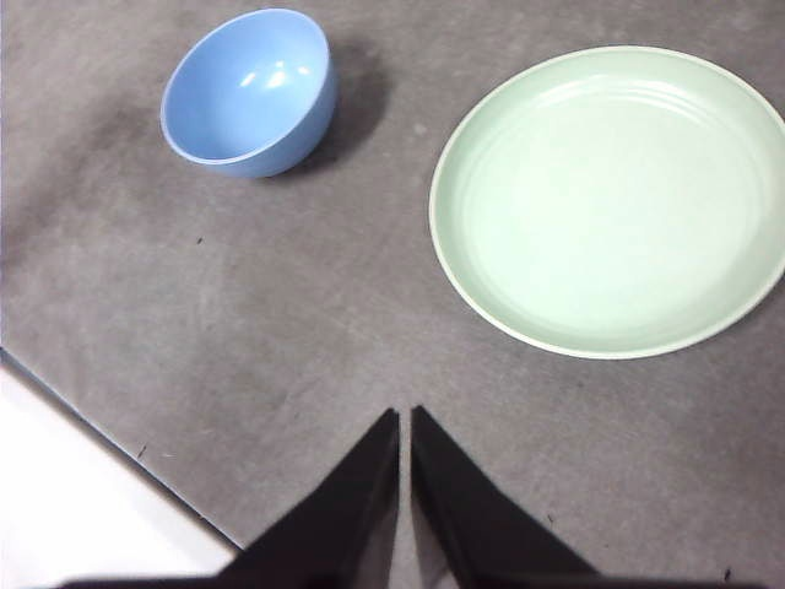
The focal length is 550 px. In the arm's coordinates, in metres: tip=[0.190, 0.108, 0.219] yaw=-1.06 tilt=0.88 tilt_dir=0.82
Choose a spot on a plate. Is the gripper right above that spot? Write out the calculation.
Plate: at (610, 198)
Spot straight below the gripper: (529, 506)
Error right in the picture ≈ 0.064 m
Error up in the picture ≈ 0.170 m
Picture right, in the arm's axes = (cos(yaw), sin(yaw)) = (cos(-1.06), sin(-1.06)) = (0.489, -0.872)
Picture up, in the arm's axes = (-sin(yaw), cos(yaw)) = (0.872, 0.489)
Move = error right * picture right + error up * picture up = 0.064 * (0.489, -0.872) + 0.170 * (0.872, 0.489) = (0.180, 0.027) m
Goal = tip + move = (0.190, 0.108) + (0.180, 0.027) = (0.370, 0.135) m
Length of the move = sqrt(0.180^2 + 0.027^2) = 0.182 m
Lined up (within 0.02 m)? 0.182 >= 0.02, so no
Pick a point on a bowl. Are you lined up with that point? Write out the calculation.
Bowl: at (250, 90)
Spot straight below the gripper: (529, 506)
Error right in the picture ≈ -0.188 m
Error up in the picture ≈ 0.314 m
Picture right, in the arm's axes = (cos(yaw), sin(yaw)) = (cos(-1.06), sin(-1.06)) = (0.489, -0.872)
Picture up, in the arm's axes = (-sin(yaw), cos(yaw)) = (0.872, 0.489)
Move = error right * picture right + error up * picture up = -0.188 * (0.489, -0.872) + 0.314 * (0.872, 0.489) = (0.182, 0.317) m
Goal = tip + move = (0.190, 0.108) + (0.182, 0.317) = (0.372, 0.425) m
Length of the move = sqrt(0.182^2 + 0.317^2) = 0.366 m
Lined up (within 0.02 m)? 0.366 >= 0.02, so no
